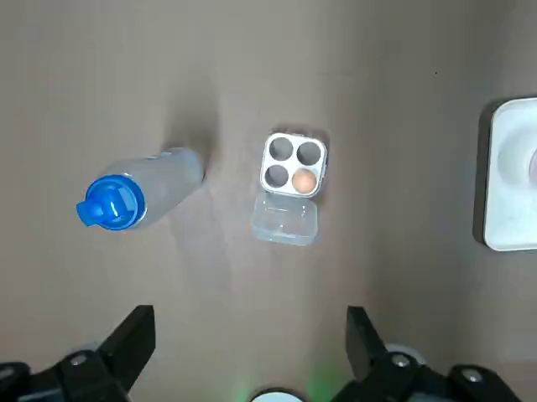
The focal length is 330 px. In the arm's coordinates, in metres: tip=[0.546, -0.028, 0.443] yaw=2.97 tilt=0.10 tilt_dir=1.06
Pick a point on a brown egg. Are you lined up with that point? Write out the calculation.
Brown egg: at (304, 180)
Where the gripper would land: (277, 180)
Error right in the picture: about 0.046 m
Error up in the picture: about 0.005 m
Picture right, in the arm's axes = (cos(yaw), sin(yaw)) = (cos(2.97), sin(2.97)) = (-0.985, 0.171)
Picture up, in the arm's axes = (-sin(yaw), cos(yaw)) = (-0.171, -0.985)
Move = error right * picture right + error up * picture up = 0.046 * (-0.985, 0.171) + 0.005 * (-0.171, -0.985) = (-0.046, 0.003) m
Target = tip + move = (0.546, -0.028) + (-0.046, 0.003) = (0.500, -0.025) m
Distance to move = sqrt((-0.046)^2 + 0.003^2) = 0.046 m
Lined up (within 0.02 m)? 0.046 >= 0.02, so no
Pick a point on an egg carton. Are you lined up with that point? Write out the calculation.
Egg carton: at (289, 152)
Where the gripper would land: (277, 180)
Error right in the picture: about 0.021 m
Error up in the picture: about 0.048 m
Picture right, in the arm's axes = (cos(yaw), sin(yaw)) = (cos(2.97), sin(2.97)) = (-0.985, 0.171)
Picture up, in the arm's axes = (-sin(yaw), cos(yaw)) = (-0.171, -0.985)
Move = error right * picture right + error up * picture up = 0.021 * (-0.985, 0.171) + 0.048 * (-0.171, -0.985) = (-0.029, -0.044) m
Target = tip + move = (0.546, -0.028) + (-0.029, -0.044) = (0.517, -0.072) m
Distance to move = sqrt((-0.029)^2 + (-0.044)^2) = 0.053 m
Lined up (within 0.02 m)? 0.053 >= 0.02, so no
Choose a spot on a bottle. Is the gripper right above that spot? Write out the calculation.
Bottle: at (135, 192)
Where the gripper would land: (277, 180)
Error right in the picture: about -0.154 m
Error up in the picture: about 0.019 m (measured parallel to the ground, though from here the point appears below the landing spot)
Picture right, in the arm's axes = (cos(yaw), sin(yaw)) = (cos(2.97), sin(2.97)) = (-0.985, 0.171)
Picture up, in the arm's axes = (-sin(yaw), cos(yaw)) = (-0.171, -0.985)
Move = error right * picture right + error up * picture up = -0.154 * (-0.985, 0.171) + 0.019 * (-0.171, -0.985) = (0.148, -0.045) m
Target = tip + move = (0.546, -0.028) + (0.148, -0.045) = (0.694, -0.073) m
Distance to move = sqrt(0.148^2 + (-0.045)^2) = 0.155 m
Lined up (within 0.02 m)? 0.155 >= 0.02, so no
